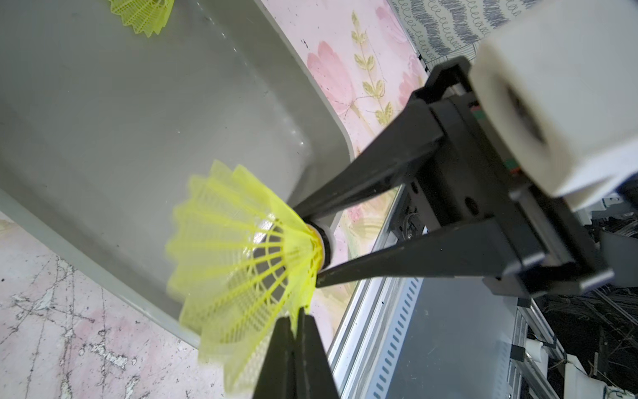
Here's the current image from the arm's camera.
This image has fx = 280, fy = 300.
* **range offset the point at (159, 181) behind the point at (391, 252):** 0.128 m
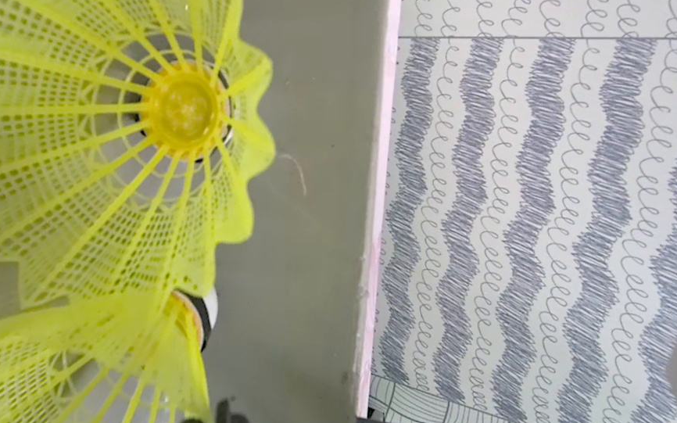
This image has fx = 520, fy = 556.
* **range offset the point at (463, 41) behind the point at (286, 342):** 0.370 m
